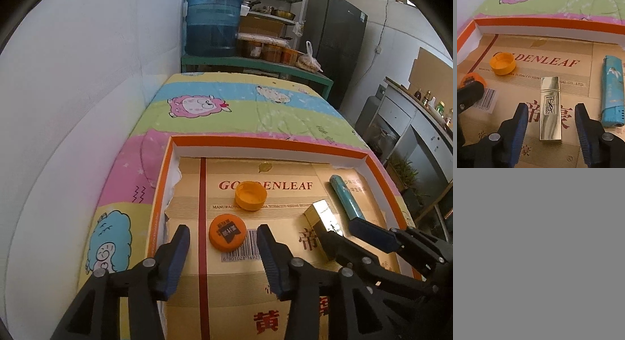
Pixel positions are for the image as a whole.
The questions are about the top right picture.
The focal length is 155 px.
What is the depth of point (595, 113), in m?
0.139
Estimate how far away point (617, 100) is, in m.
0.131
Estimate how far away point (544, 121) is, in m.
0.122
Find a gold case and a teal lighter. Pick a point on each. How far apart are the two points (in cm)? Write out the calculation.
Gold case: pixel (550, 109), depth: about 12.8 cm
Teal lighter: pixel (612, 90), depth: about 13.9 cm
Difference in the image plane: about 6.0 cm
Depth difference = 13.9 - 12.8 = 1.1 cm
Straight-line distance = sqrt(difference in the image plane^2 + depth difference^2) = sqrt(6.0^2 + 1.1^2) = 6.1 cm
